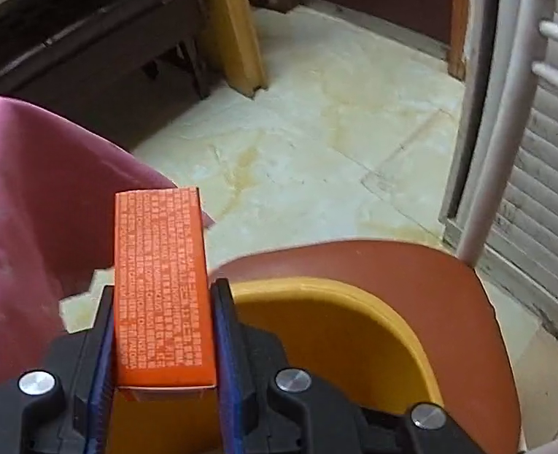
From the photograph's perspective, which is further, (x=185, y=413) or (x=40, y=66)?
(x=40, y=66)

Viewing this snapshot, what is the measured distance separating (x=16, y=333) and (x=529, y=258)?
0.887 metres

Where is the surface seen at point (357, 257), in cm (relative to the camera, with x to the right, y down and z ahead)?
(9.5, 3.6, 53.1)

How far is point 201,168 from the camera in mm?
1243

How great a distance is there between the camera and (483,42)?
61.0 centimetres

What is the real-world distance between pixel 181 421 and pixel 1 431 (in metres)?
0.315

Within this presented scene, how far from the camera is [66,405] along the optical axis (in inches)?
2.79

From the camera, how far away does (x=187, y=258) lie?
10.8 centimetres

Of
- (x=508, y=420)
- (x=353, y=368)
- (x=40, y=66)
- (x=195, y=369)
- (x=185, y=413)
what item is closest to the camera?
(x=195, y=369)

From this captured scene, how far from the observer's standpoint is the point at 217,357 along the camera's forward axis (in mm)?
99

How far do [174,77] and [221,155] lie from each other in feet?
1.583

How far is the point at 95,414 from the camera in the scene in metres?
0.071

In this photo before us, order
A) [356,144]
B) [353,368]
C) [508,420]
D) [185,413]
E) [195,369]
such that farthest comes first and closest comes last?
[356,144]
[508,420]
[185,413]
[353,368]
[195,369]

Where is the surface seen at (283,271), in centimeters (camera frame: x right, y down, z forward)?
(0.6, 5.3, 53.4)

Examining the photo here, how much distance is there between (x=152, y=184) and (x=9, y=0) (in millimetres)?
1174

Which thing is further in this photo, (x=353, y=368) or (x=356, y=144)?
(x=356, y=144)

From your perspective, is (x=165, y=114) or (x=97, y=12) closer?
(x=97, y=12)

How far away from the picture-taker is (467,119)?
736 mm

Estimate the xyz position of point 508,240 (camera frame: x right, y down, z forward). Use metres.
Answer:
(0.472, 0.036, 0.827)

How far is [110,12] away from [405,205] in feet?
2.926

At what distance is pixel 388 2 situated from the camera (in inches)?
57.85

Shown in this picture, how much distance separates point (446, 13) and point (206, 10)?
0.800m

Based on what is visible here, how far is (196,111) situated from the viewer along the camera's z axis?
140.6 cm
